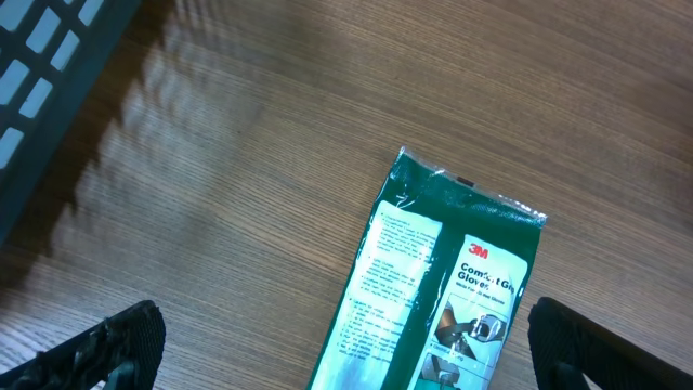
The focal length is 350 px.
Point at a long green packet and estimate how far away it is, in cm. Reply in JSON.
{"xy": [419, 332], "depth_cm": 25.9}
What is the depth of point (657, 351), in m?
0.28
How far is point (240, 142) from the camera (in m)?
0.28
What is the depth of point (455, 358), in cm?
25.7
